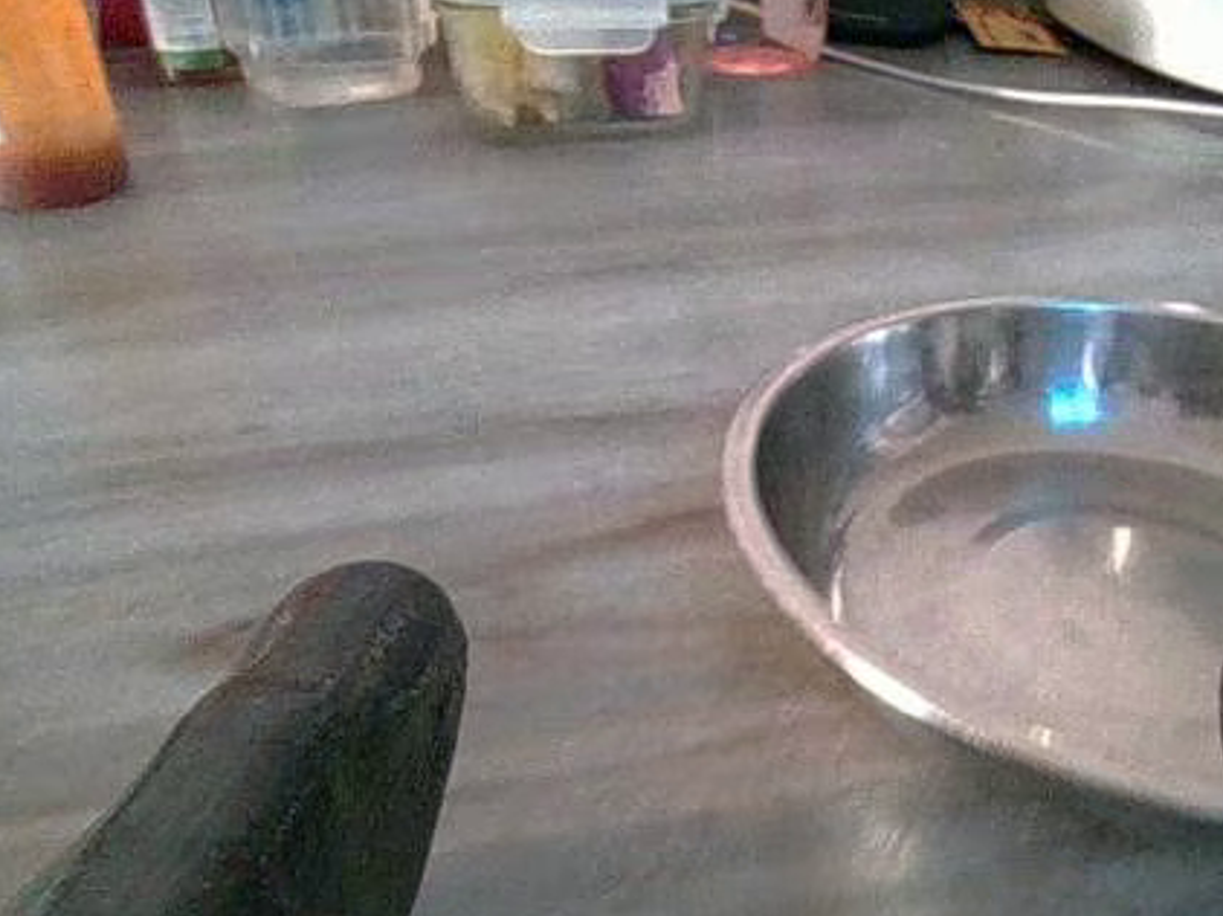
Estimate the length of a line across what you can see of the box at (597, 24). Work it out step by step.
Real size: about 10.3 cm
Opposite edges: (441, 24), (714, 24)
Size in pixels = 714 - 441 = 273 px
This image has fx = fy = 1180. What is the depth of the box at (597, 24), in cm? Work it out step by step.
Depth = focal length * real size / size in pixels = 1180 * 10.3 / 273 = 44.5 cm
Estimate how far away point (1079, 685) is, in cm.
19.8
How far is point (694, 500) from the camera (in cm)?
24.6
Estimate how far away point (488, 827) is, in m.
0.174
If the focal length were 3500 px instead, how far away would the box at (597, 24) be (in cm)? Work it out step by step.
Depth = focal length * real size / size in pixels = 3500 * 10.3 / 273 = 132.1 cm
